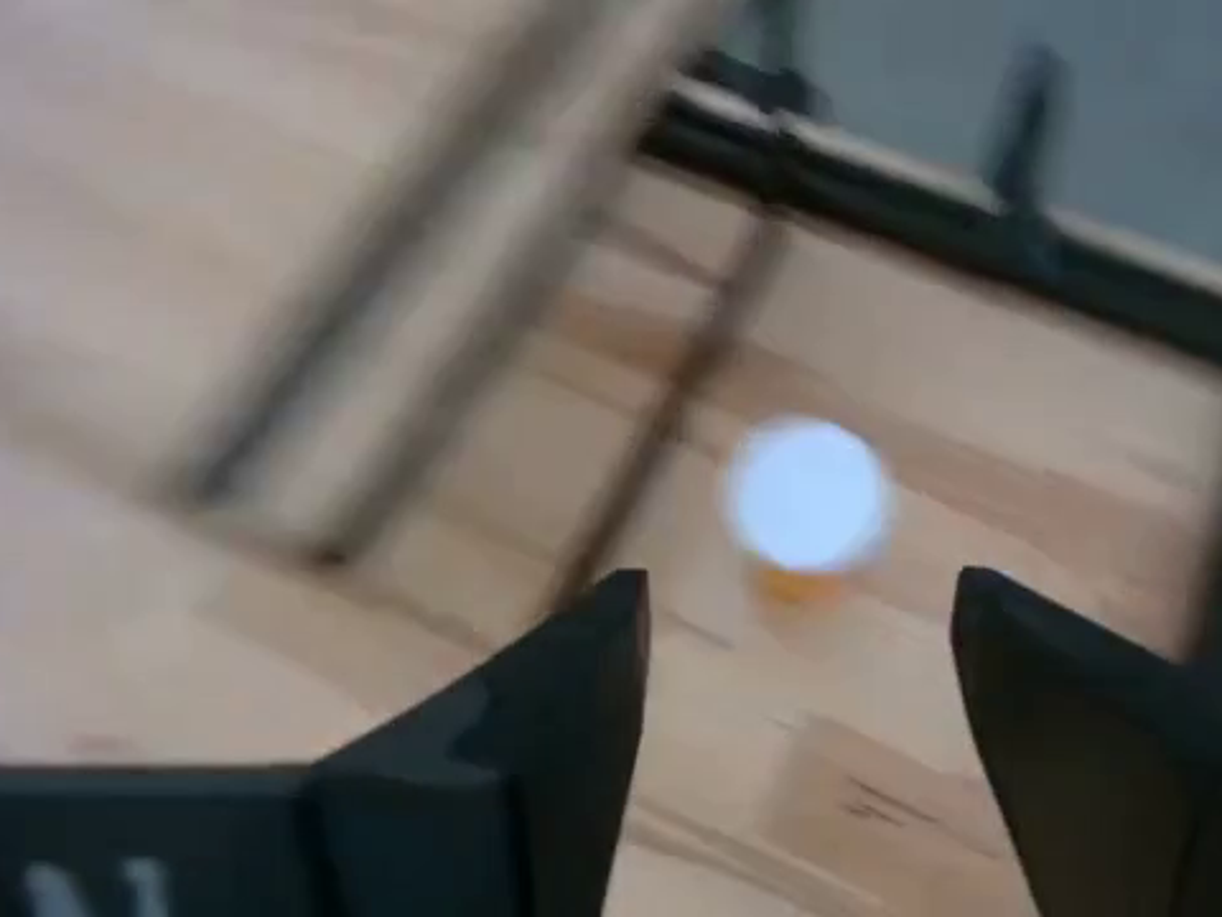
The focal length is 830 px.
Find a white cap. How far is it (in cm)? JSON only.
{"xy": [805, 469], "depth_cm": 24.1}
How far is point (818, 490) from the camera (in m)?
0.239
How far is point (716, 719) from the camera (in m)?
0.279
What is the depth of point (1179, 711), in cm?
6.7
